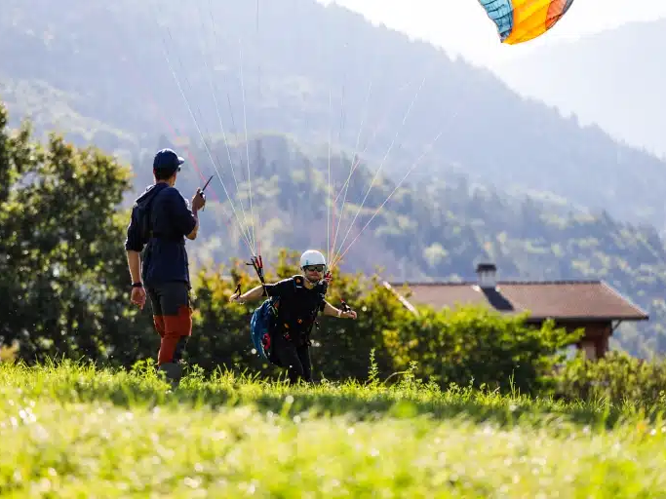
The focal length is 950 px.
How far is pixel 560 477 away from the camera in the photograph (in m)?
4.68

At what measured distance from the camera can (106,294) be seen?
2078 cm

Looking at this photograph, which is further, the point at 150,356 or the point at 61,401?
the point at 150,356

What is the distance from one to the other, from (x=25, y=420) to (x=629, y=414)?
4.74 metres

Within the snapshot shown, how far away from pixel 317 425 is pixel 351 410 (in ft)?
2.84

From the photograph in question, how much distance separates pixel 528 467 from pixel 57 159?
1795 centimetres

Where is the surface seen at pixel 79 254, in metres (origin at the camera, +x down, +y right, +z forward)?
(0.12, -5.53, 20.57)

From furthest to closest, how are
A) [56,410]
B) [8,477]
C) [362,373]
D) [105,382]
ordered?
1. [362,373]
2. [105,382]
3. [56,410]
4. [8,477]

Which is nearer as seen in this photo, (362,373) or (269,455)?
(269,455)

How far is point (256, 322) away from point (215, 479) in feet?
19.3

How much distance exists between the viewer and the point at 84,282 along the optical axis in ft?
67.9

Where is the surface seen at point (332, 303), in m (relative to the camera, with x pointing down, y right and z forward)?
(1.04, -0.02, 18.22)

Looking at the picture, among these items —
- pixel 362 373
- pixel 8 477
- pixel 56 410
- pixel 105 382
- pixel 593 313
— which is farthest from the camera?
pixel 593 313

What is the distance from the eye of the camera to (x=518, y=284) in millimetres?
64849

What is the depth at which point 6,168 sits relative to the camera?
803 inches

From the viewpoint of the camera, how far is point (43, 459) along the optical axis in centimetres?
472

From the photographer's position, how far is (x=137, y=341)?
20.1m

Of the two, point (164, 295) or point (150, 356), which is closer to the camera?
point (164, 295)

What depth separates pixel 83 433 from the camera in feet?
16.7

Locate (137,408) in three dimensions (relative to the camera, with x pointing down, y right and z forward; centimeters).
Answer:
(95, -116, 563)

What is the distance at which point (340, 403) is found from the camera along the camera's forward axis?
697 cm

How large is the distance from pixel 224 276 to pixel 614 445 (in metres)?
15.6

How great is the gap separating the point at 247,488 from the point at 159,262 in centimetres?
448
